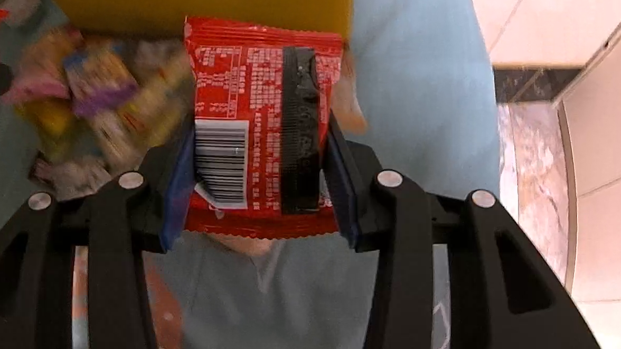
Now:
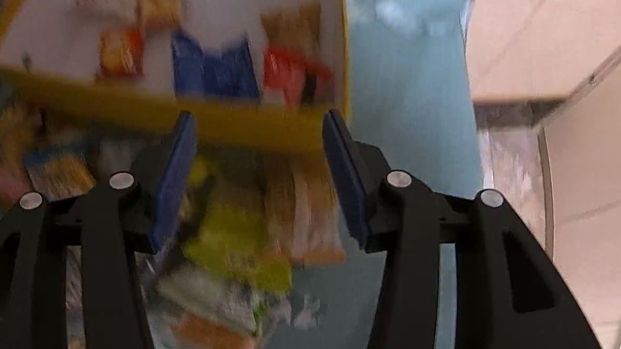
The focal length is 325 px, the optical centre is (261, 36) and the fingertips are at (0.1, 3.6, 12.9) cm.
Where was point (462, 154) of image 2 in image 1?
[471, 57]
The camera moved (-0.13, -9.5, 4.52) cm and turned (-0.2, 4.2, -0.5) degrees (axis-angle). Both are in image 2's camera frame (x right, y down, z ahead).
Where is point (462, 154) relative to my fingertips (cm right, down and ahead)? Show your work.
In image 1: (471, 57)
Lens distortion: too large to triangulate
Depth ≈ 25.2 cm
Right of the camera ≈ 19.1 cm
Down from the camera ≈ 11.3 cm
Offset = (right, down, depth) − fingertips = (19.1, 11.3, 25.2) − (0.1, 3.6, 12.9) = (19.0, 7.7, 12.3) cm
Between the fingers? no
